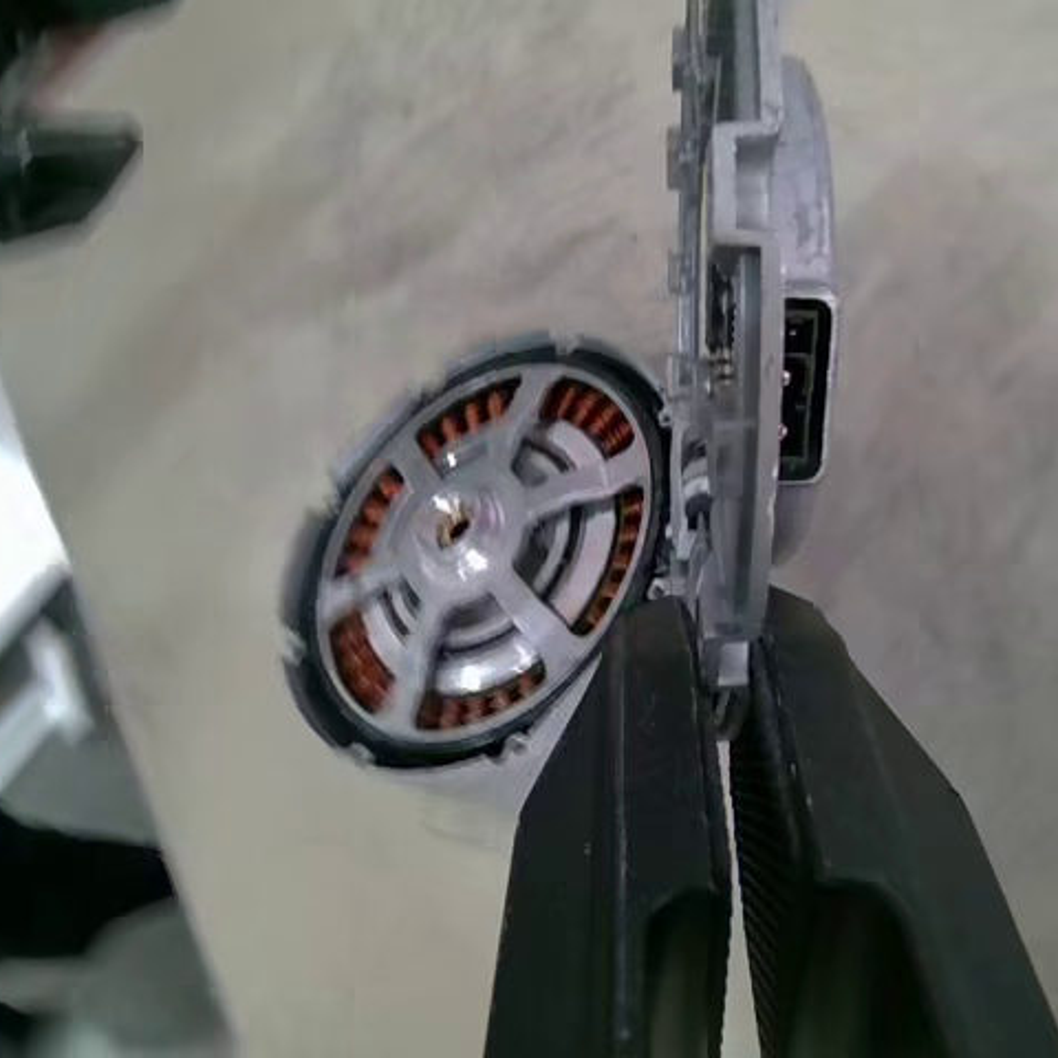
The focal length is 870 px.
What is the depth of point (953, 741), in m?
0.15
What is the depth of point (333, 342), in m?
0.29
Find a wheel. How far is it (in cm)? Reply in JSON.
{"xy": [468, 571], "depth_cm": 15.4}
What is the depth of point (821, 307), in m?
0.09
